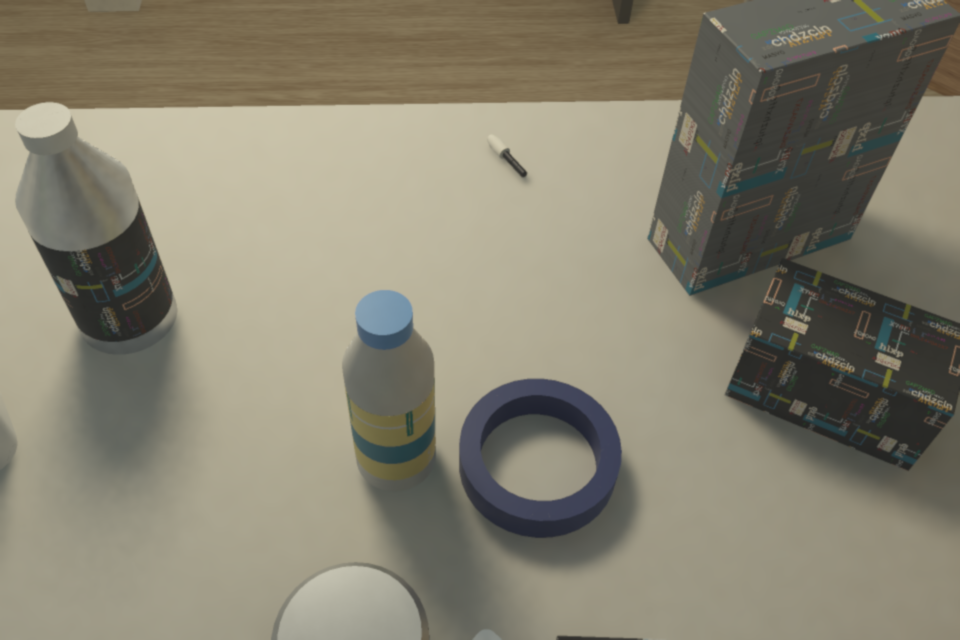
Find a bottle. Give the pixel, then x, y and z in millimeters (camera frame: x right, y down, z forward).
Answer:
[92,235], at (-232, -51, 563)

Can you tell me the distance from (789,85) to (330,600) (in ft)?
1.30

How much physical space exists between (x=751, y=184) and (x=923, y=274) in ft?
0.64

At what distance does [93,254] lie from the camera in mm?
574

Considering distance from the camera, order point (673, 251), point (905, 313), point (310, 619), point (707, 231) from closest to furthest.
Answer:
point (310, 619) < point (905, 313) < point (707, 231) < point (673, 251)

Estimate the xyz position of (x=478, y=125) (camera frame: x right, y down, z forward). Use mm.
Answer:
(-1, -167, 810)

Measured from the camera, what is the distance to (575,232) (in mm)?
737

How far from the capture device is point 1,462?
23.40 inches

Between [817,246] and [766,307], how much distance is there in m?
0.15

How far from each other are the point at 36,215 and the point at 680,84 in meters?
1.96

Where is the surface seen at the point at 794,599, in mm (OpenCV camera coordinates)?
(187, 166, 560)

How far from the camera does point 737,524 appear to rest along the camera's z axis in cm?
58.9

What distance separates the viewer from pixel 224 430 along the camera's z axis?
0.62 metres

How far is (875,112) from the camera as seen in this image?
61.8 cm

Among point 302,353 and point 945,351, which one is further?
point 302,353

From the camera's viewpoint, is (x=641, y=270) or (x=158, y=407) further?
(x=641, y=270)

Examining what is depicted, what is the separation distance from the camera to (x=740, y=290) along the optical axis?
0.70 metres

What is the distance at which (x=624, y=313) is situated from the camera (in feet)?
2.26
